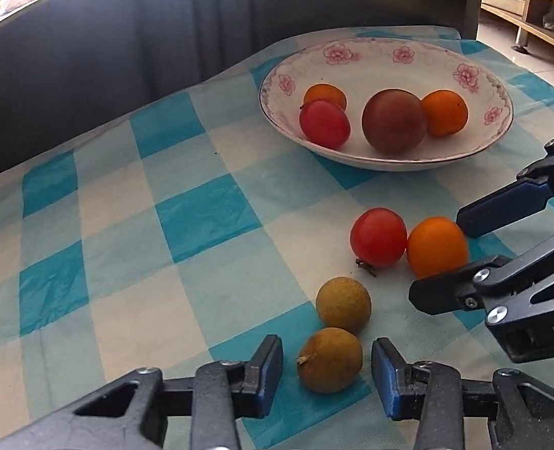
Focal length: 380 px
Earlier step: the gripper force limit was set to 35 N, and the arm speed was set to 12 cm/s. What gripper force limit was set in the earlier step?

35 N

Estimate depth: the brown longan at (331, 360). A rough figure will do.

14 centimetres

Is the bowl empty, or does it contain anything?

The bowl contains several pieces of round produce.

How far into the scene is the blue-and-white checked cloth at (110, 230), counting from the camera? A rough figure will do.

23 centimetres

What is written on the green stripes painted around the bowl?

The bowl has no green stripes; it is decorated with pink flowers.

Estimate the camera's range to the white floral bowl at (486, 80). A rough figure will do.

25 centimetres

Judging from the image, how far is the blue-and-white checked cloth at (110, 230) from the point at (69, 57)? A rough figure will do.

16 centimetres

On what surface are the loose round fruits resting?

They are resting on a blue-and-white checked cloth.

